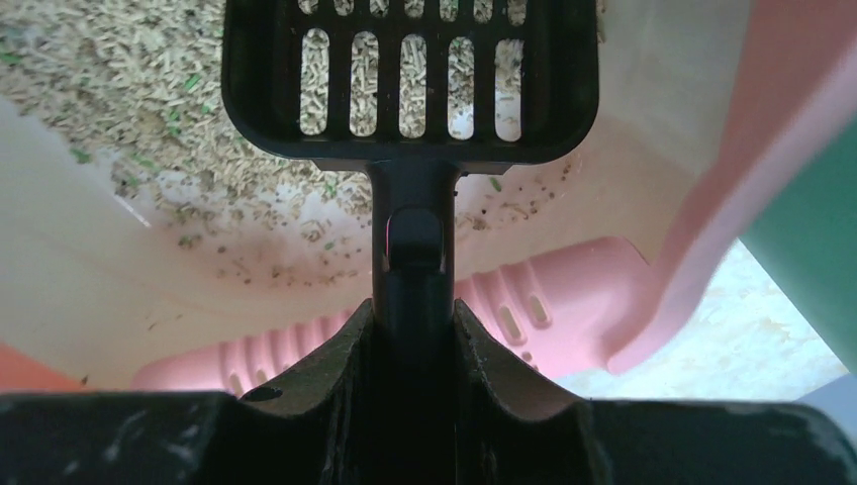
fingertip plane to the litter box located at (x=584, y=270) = 13 millimetres
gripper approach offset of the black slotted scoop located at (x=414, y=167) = 9 millimetres
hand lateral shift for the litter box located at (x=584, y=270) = right by 59 millimetres
